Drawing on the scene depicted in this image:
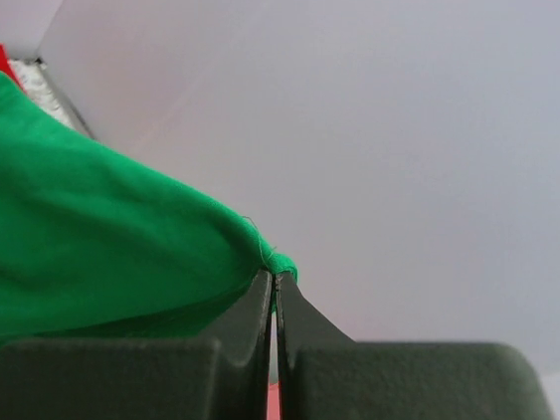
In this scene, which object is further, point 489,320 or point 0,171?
point 489,320

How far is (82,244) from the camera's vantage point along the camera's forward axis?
16.9 cm

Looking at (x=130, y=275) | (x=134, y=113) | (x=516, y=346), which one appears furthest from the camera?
(x=134, y=113)

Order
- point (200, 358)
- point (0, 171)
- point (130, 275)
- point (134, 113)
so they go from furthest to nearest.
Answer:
point (134, 113) → point (0, 171) → point (130, 275) → point (200, 358)

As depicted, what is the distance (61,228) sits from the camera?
0.564 feet

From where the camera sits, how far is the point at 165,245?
0.159m

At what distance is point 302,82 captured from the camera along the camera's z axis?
2.418 ft

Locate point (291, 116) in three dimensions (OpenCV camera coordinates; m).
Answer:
(0.023, -0.178, 0.758)

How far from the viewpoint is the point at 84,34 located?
0.936 m

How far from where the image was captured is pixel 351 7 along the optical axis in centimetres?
67.7

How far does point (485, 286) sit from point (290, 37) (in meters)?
0.562

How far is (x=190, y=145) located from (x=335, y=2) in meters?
0.410

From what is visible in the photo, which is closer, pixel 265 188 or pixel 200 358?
pixel 200 358

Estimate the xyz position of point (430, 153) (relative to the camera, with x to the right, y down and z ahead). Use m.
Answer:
(0.254, -0.095, 0.664)

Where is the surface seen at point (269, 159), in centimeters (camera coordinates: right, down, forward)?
(-2.2, -10.1, 79.4)

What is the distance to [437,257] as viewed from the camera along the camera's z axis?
0.686 m

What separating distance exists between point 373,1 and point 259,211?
1.433 ft

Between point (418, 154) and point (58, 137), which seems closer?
point (58, 137)

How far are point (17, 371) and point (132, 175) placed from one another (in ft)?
0.494

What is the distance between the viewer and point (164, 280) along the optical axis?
6.27 inches

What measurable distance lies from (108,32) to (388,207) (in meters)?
0.743

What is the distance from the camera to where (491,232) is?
64.1 centimetres

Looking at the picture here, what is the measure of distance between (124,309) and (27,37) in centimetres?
107.4
